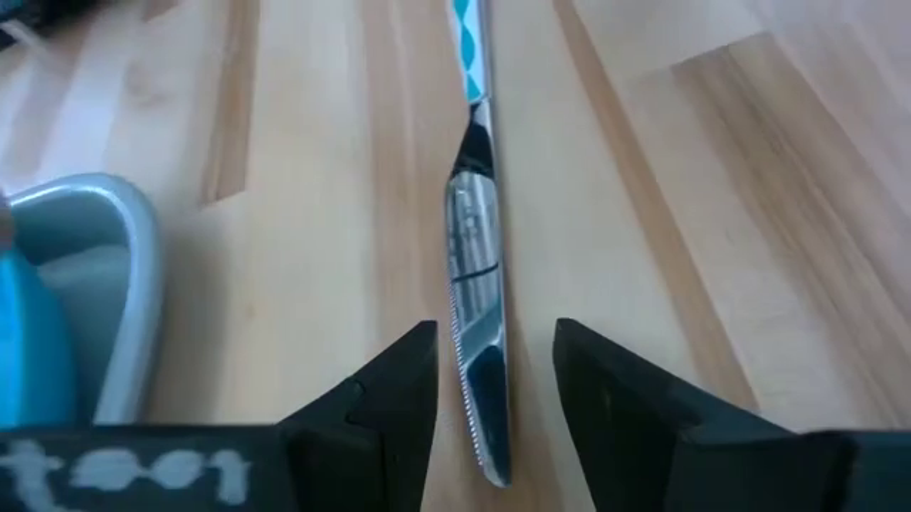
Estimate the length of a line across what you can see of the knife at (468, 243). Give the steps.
True size ≈ 1.5 cm
Opposite edges: (448, 245), (502, 242)
Apparent size = √((502 - 448)² + (245 - 242)²) = 54 px
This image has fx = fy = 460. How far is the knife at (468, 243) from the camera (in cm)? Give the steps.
Distance = focal length × true size / apparent size = 460 × 1.5 / 54 = 12.8 cm
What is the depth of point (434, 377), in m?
0.092
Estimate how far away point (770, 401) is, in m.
0.095
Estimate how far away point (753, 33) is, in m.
0.136
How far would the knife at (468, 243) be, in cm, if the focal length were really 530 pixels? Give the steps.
Distance = focal length × true size / apparent size = 530 × 1.5 / 54 = 14.7 cm
